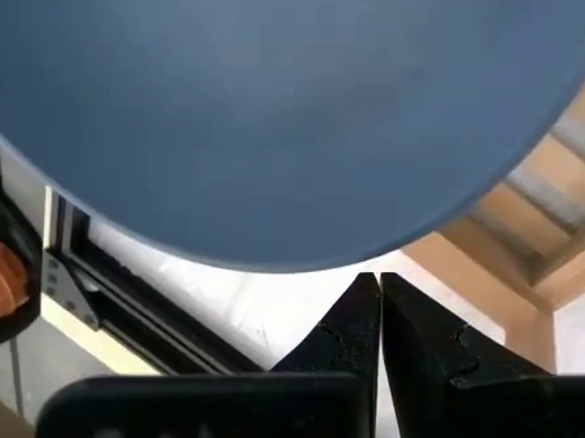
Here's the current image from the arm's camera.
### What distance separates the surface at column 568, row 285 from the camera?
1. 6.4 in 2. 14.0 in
1. 6.4 in

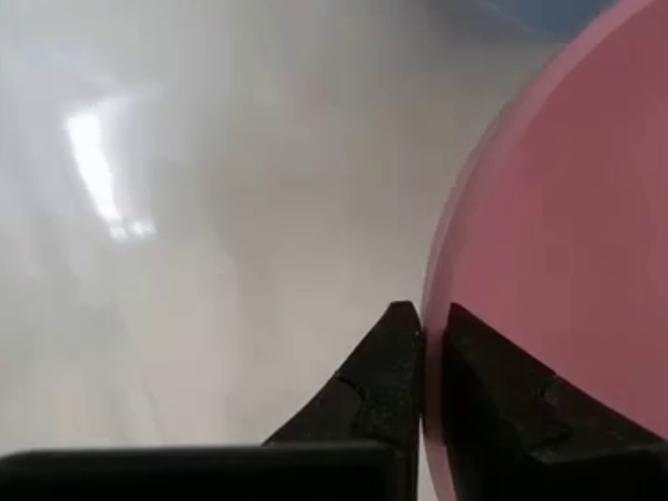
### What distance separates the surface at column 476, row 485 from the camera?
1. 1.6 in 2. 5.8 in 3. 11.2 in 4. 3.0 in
4. 3.0 in

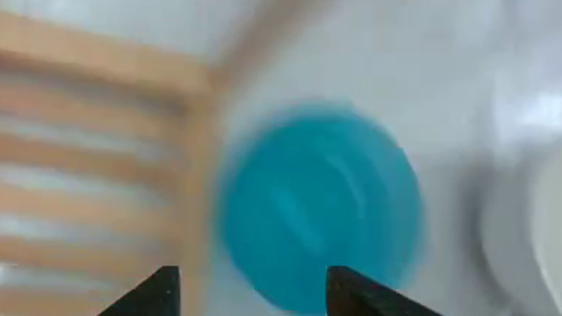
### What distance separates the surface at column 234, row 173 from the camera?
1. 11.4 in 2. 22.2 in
1. 11.4 in

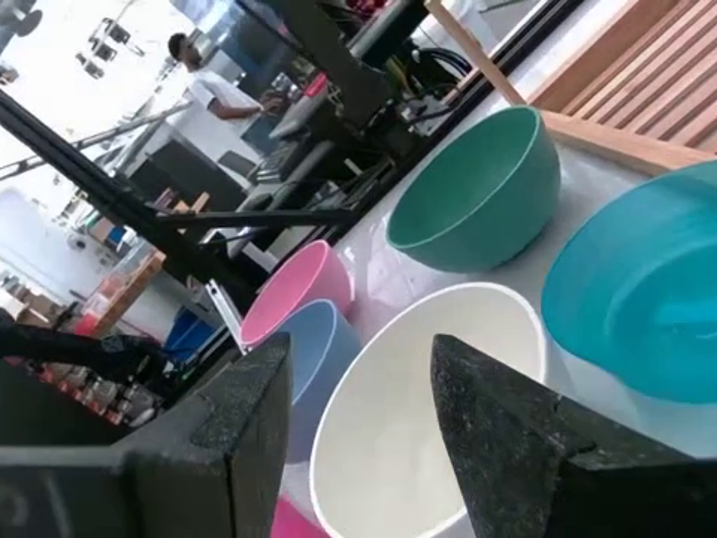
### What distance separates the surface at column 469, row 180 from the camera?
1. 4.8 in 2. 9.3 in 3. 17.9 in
3. 17.9 in

